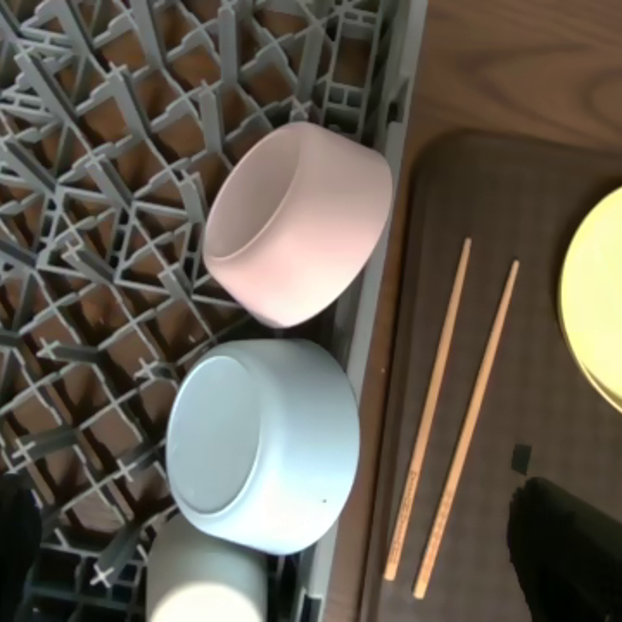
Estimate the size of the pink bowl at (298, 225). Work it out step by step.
Actual size ≈ 10.2 cm
Edges: (241, 303), (349, 141)
Size in pixels = √((349 − 241)² + (303 − 141)²) = 195 px
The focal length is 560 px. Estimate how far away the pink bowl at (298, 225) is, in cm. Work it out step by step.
Distance from the camera = focal length × actual size / size in pixels = 560 × 10.2 / 195 = 29.3 cm
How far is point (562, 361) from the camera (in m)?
0.391
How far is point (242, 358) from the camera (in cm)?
28.8
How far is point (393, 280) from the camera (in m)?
0.392
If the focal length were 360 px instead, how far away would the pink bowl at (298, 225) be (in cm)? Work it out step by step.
Distance from the camera = focal length × actual size / size in pixels = 360 × 10.2 / 195 = 18.8 cm
